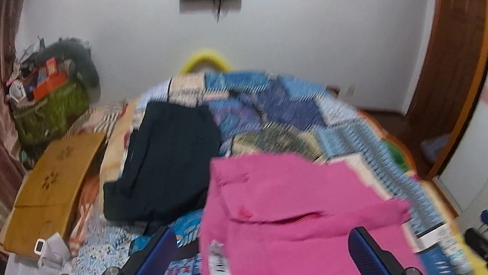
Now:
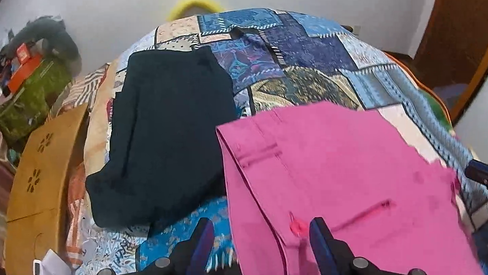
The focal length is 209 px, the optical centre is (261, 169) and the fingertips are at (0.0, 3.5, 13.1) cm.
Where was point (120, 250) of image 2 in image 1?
[119, 240]
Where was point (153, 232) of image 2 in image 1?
[147, 232]
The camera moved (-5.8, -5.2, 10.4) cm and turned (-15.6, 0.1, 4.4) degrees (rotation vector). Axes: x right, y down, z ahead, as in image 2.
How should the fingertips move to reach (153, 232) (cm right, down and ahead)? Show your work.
In image 1: (147, 232)
Lens distortion: too large to triangulate
Estimated depth ≈ 28.0 cm
Right of the camera ≈ -16.7 cm
Down from the camera ≈ 9.7 cm
Offset = (right, down, depth) − fingertips = (-16.7, 9.7, 28.0) − (0.0, 3.5, 13.1) = (-16.7, 6.2, 14.9) cm
Between the fingers? no
